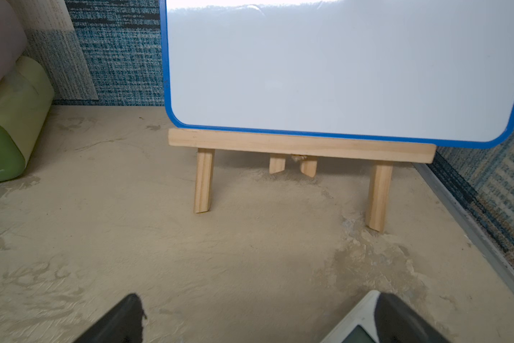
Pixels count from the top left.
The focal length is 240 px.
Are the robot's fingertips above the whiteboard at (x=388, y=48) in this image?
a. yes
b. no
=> b
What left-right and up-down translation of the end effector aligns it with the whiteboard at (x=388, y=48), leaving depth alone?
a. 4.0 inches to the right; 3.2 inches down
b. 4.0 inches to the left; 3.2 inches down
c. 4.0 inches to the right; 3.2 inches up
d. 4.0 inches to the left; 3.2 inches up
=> c
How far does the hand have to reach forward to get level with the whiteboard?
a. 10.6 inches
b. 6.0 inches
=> b
